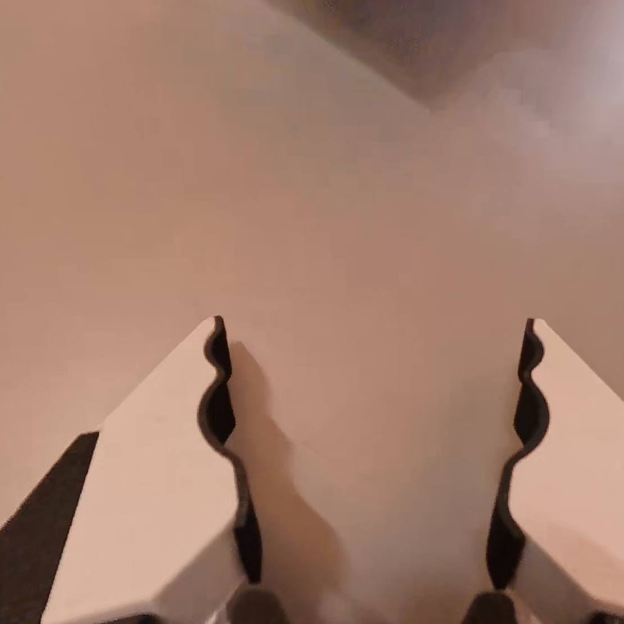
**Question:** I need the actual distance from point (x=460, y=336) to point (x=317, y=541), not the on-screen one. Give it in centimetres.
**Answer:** approximately 9.1 cm

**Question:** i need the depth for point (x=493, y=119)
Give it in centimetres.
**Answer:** approximately 22.1 cm

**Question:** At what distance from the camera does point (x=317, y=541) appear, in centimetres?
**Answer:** approximately 13.6 cm

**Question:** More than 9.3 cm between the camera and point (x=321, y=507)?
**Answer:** yes

